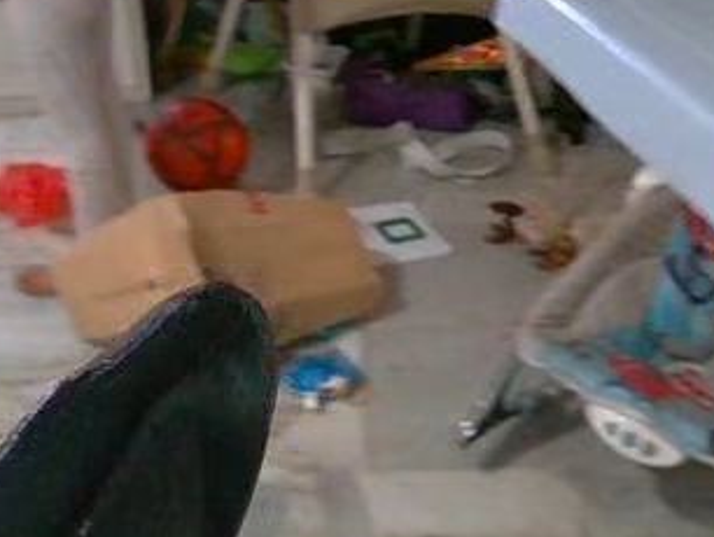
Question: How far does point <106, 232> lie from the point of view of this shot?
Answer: 141.5 cm.

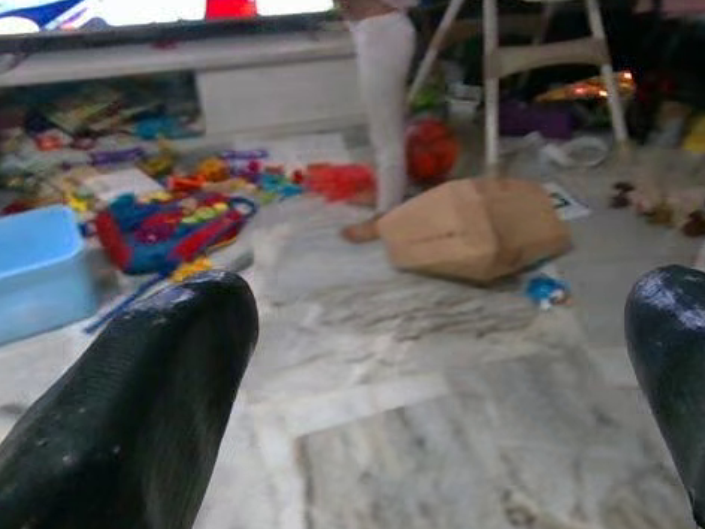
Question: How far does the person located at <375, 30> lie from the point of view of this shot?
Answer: 137.7 cm.

